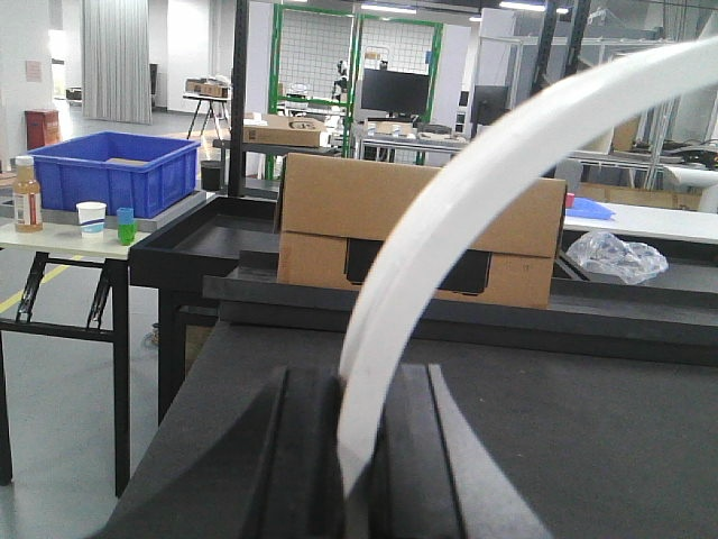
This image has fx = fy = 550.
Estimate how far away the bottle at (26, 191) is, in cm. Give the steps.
True size ≈ 17.9 cm
Opposite edges: (24, 156), (29, 231)
Apparent size = √((29 − 24)² + (231 − 156)²) = 75 px
Distance from the camera = focal length × true size / apparent size = 550 × 17.9 / 75 = 131.3 cm
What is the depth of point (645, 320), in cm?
92.6
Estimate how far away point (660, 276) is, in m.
1.69
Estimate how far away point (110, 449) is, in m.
1.59
